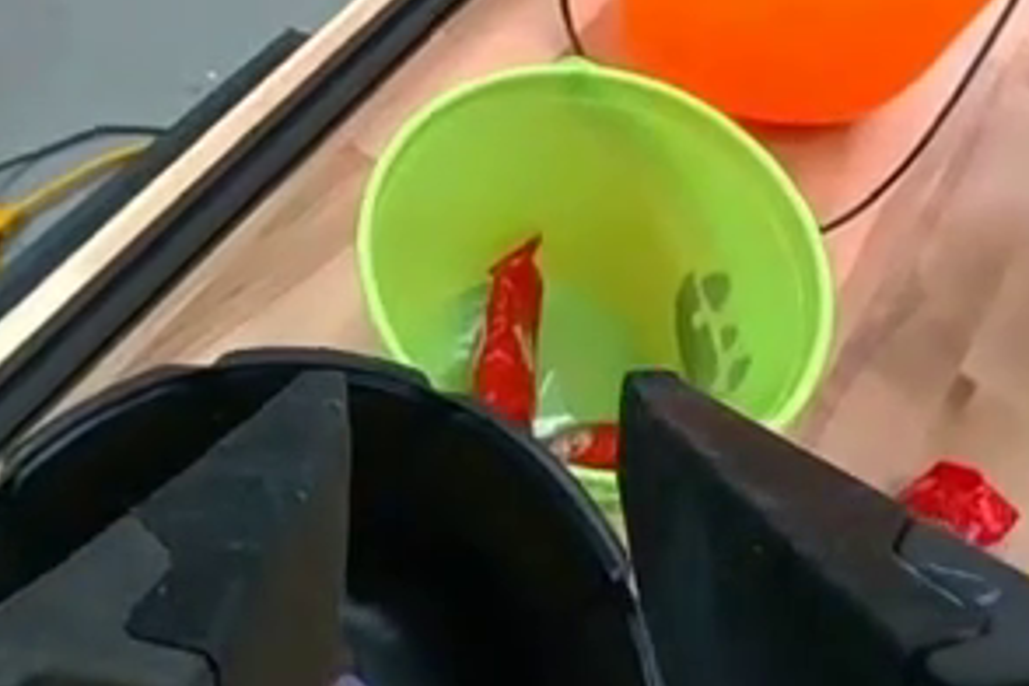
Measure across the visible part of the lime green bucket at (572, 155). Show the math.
True size: about 14.6 cm
Edge pixels: (358, 230), (823, 251)
Size in pixels = sqrt((823 - 358)^2 + (251 - 230)^2) = 465 px
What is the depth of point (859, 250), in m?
0.49
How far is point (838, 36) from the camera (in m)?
0.45
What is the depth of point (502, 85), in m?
0.38
